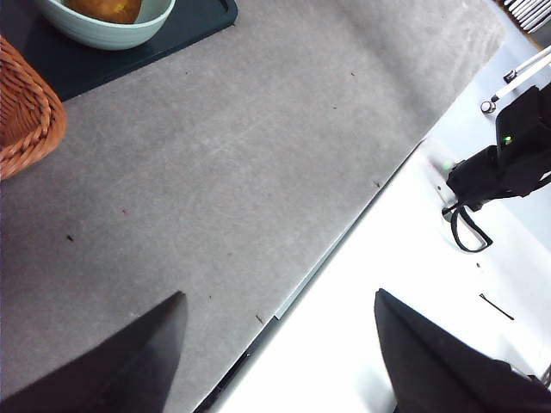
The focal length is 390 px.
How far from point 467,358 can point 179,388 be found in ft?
0.818

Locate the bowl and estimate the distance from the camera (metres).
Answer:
(113, 35), 0.316 metres

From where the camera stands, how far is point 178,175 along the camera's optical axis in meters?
0.344

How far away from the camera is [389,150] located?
0.490 metres

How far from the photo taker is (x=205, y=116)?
38.1 centimetres

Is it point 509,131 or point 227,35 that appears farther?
point 227,35

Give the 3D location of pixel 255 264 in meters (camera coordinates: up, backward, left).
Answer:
(-0.051, -0.345, 0.024)

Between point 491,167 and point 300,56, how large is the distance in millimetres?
259

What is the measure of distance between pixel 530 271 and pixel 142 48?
541mm

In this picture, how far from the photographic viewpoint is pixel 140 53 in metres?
0.369

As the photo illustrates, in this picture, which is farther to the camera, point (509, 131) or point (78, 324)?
point (509, 131)

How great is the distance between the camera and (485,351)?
0.431 meters

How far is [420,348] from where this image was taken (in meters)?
0.088

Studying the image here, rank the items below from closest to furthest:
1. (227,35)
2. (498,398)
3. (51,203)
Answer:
(498,398) → (51,203) → (227,35)

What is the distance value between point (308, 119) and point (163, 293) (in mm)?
252

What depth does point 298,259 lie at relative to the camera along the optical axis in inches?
14.45

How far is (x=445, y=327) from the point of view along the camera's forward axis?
418 millimetres

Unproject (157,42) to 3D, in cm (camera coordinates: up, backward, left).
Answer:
(16.1, -38.3, 12.1)
